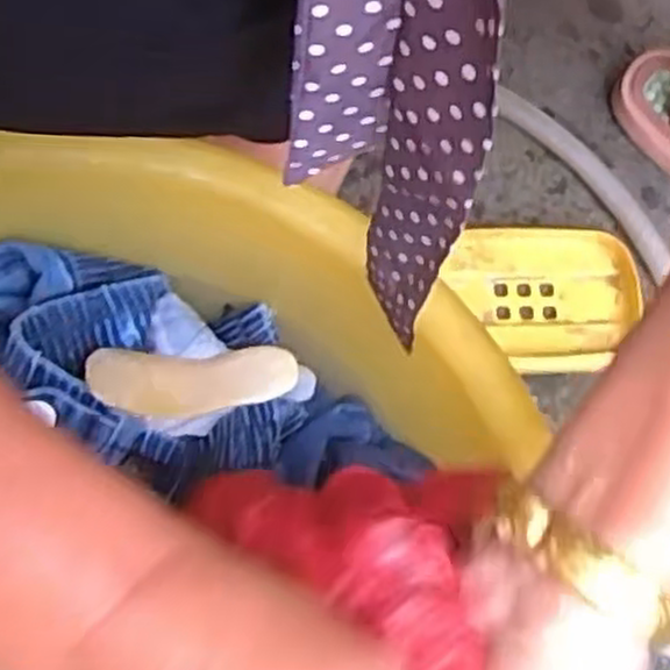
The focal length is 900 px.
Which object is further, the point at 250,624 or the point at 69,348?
the point at 69,348

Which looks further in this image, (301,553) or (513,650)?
(301,553)

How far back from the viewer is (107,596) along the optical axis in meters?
0.249

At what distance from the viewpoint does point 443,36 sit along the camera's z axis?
229 mm

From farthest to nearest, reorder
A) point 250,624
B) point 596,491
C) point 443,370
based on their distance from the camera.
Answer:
1. point 443,370
2. point 596,491
3. point 250,624

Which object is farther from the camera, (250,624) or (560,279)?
(560,279)

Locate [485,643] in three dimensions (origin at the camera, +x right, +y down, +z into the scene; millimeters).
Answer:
(44, 88, 269)

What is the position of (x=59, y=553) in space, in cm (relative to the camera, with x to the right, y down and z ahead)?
(-7.0, 5.5, 24.9)

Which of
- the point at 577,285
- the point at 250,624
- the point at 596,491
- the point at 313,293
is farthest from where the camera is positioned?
the point at 577,285

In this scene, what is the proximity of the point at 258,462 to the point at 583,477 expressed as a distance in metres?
0.186

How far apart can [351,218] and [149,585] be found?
0.221m

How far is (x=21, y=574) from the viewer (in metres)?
0.246

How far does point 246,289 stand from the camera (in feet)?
1.604

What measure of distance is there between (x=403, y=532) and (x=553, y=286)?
335mm

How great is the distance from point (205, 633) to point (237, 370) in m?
0.208

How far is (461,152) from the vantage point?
0.260 metres

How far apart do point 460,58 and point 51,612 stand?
0.583 feet

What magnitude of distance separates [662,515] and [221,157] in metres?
0.263

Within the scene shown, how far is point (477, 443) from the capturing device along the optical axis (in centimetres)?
41.0

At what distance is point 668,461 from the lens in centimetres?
26.1

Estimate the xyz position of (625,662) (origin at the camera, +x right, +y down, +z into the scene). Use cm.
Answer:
(8.0, 8.8, 25.3)

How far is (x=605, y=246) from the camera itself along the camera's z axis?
1.934ft

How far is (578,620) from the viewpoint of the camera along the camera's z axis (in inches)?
10.02
